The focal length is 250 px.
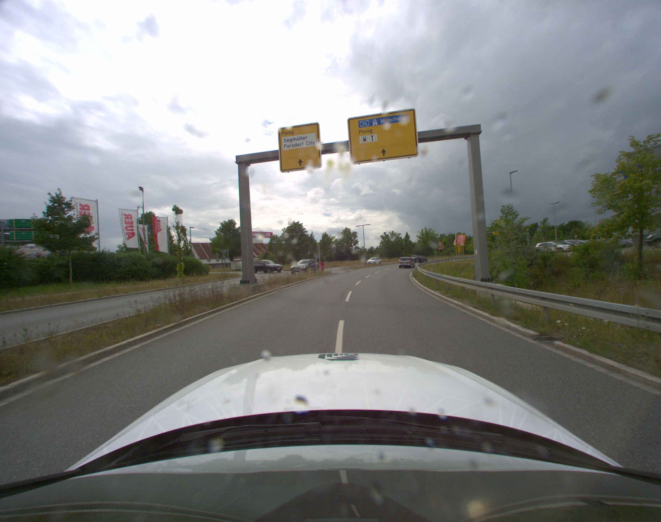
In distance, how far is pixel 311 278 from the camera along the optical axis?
62.3 feet

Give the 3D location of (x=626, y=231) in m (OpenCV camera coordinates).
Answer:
(11.34, -1.09, 9.64)

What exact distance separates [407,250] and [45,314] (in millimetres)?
68840

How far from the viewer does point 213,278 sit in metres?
20.3

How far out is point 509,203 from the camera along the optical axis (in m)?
20.4

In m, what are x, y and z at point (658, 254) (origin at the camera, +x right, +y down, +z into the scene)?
(12.89, -0.19, 9.85)

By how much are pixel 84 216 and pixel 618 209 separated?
34.7m

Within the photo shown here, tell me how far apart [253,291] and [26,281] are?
706 inches

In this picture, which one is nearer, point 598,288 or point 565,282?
point 598,288

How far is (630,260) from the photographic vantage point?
974cm

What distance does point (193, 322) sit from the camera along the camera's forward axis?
20.5 ft

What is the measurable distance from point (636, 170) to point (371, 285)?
11819 mm

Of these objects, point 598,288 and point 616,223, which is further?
point 598,288

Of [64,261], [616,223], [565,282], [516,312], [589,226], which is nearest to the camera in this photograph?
[516,312]

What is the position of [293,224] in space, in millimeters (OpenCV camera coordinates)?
(-10977, -8964, 64587)

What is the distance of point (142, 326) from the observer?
19.9ft

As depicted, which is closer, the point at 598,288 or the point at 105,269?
the point at 598,288

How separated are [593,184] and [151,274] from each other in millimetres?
30295

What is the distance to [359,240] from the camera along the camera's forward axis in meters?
70.4

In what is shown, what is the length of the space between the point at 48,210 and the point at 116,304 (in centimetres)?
1382

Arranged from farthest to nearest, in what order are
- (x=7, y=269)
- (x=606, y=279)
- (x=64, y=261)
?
(x=64, y=261) → (x=7, y=269) → (x=606, y=279)

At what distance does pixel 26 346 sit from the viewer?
4.52 meters

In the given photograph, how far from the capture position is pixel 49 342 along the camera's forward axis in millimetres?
4790
